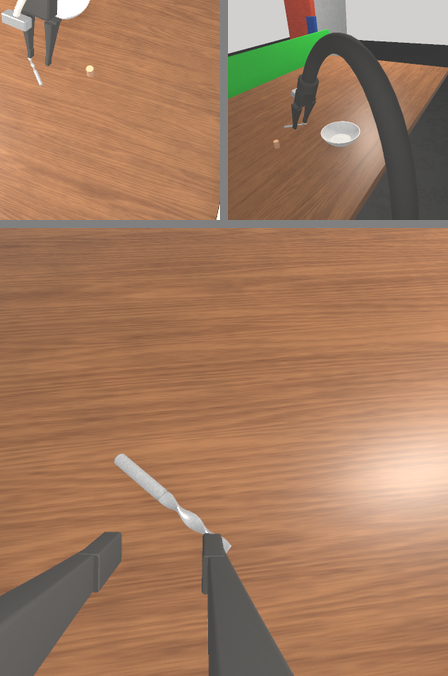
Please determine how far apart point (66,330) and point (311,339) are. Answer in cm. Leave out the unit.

23.0

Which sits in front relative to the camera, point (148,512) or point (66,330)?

point (148,512)

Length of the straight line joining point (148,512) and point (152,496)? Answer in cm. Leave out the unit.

1.0

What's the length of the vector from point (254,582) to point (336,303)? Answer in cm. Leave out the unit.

27.1

